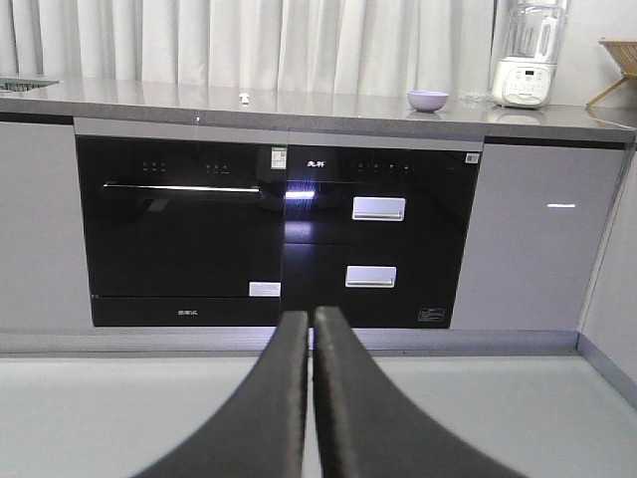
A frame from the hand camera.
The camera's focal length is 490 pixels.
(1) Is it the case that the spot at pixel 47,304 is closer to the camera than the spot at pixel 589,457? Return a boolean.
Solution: false
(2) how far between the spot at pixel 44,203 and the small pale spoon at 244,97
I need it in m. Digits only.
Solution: 0.67
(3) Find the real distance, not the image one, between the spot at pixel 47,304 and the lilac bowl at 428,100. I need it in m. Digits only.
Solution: 1.33
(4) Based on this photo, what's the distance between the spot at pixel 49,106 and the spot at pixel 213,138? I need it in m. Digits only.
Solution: 0.43
